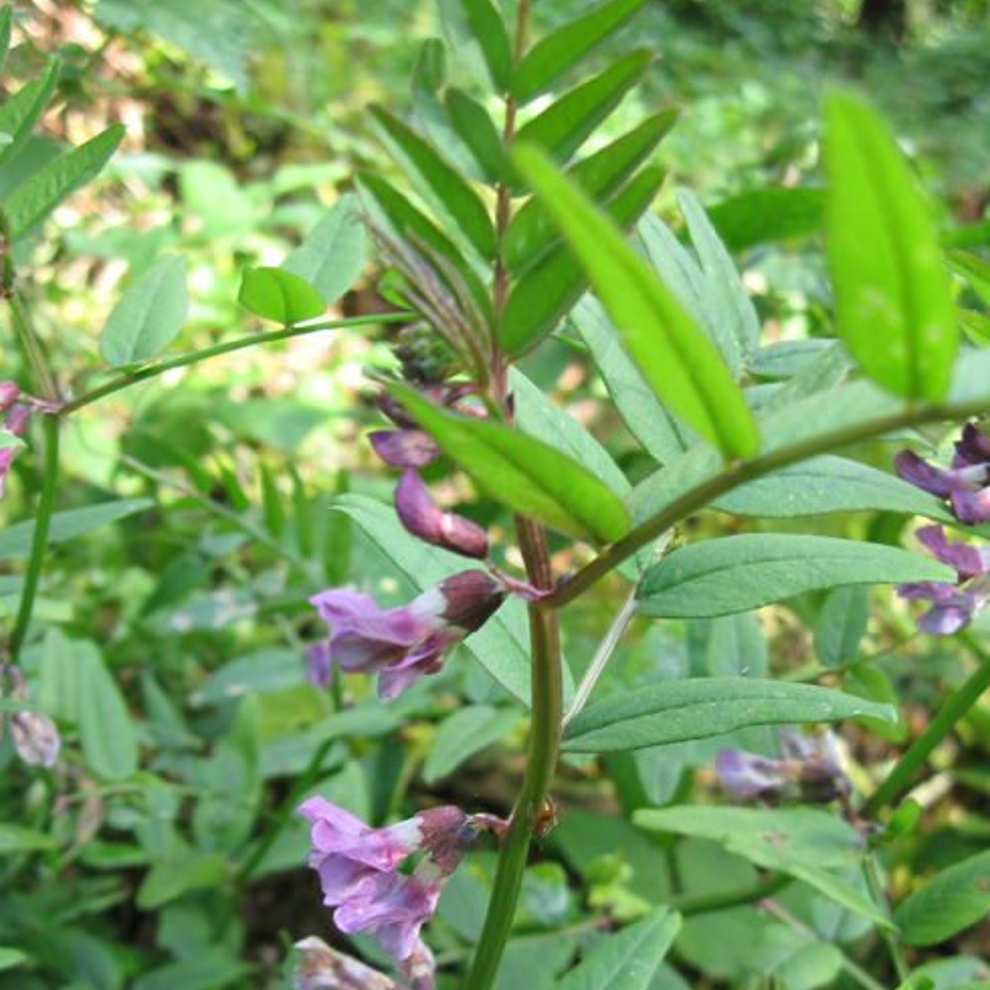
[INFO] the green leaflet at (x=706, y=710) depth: 11.2 centimetres
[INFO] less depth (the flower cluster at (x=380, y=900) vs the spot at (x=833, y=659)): The flower cluster at (x=380, y=900)
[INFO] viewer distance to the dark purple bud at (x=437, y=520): 10.3 centimetres
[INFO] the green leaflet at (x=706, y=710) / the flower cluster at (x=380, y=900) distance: 3.1 centimetres
